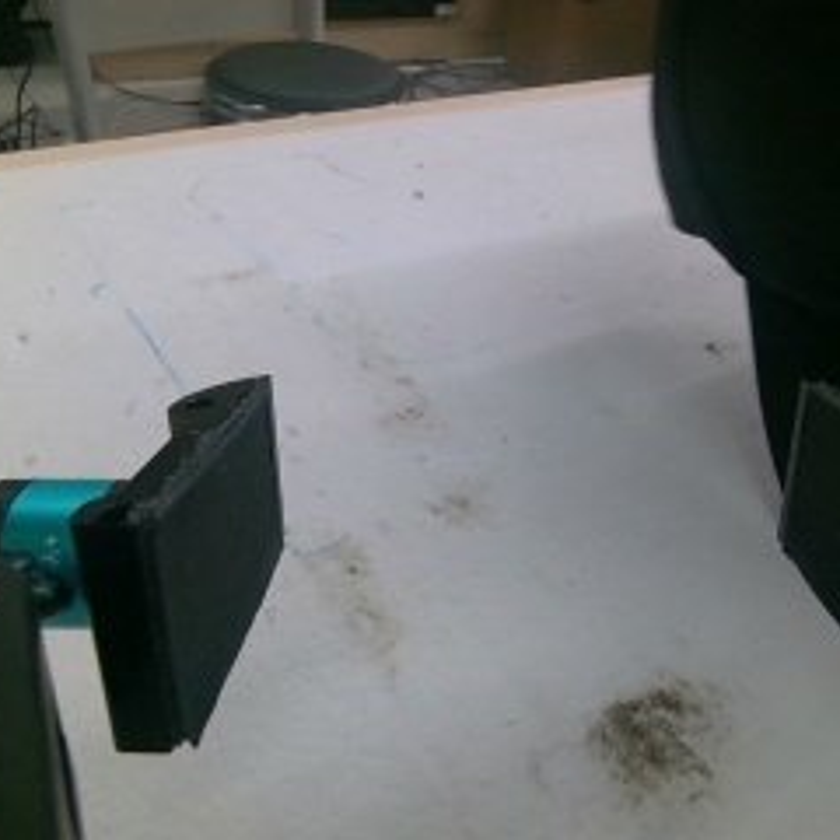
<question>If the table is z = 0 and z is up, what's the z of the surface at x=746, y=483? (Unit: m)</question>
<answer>0.00 meters.</answer>
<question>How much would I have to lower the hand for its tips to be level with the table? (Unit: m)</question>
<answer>0.07 meters.</answer>
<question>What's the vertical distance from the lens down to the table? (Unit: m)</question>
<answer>0.15 meters.</answer>
